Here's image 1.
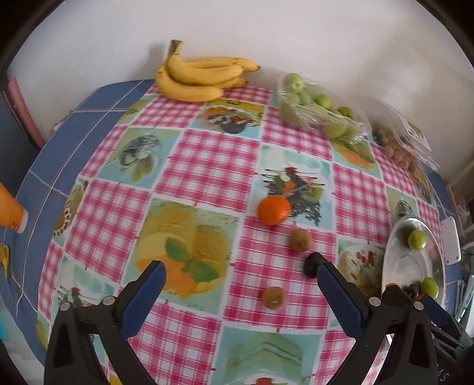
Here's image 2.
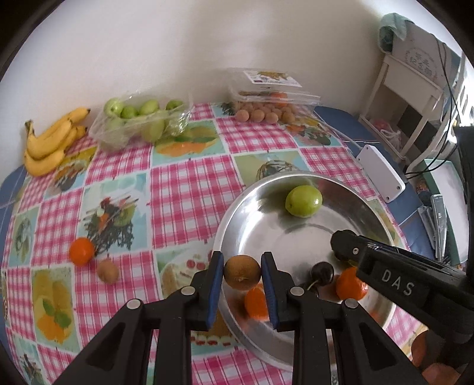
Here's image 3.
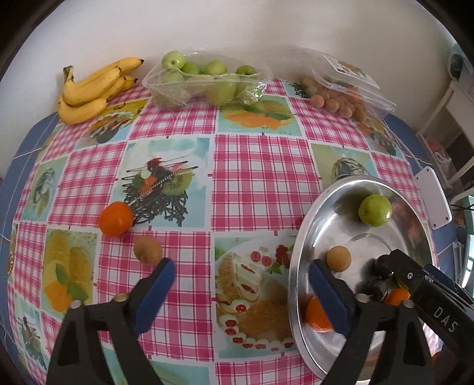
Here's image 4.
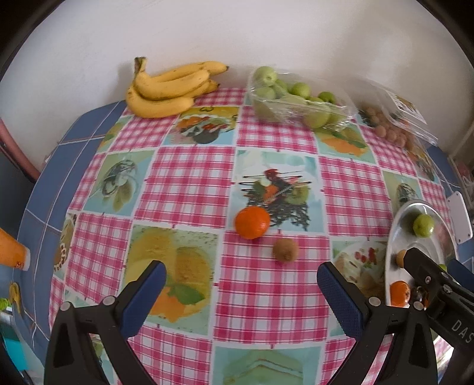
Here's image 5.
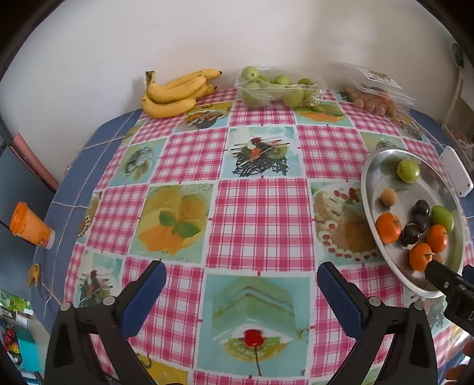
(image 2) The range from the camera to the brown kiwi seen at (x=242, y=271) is 11.2 cm.
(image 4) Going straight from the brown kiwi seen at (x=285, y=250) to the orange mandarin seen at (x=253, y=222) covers 4.2 cm.
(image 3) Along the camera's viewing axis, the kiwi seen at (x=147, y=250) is 13.3 cm out.
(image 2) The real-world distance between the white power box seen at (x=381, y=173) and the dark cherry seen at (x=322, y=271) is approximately 24.3 cm.
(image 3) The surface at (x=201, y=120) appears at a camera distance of 22.4 cm.
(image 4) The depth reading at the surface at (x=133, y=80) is 26.9 cm.
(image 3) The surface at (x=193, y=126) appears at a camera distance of 21.9 cm.
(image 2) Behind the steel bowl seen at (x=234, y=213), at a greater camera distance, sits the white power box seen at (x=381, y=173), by 8.2 cm.
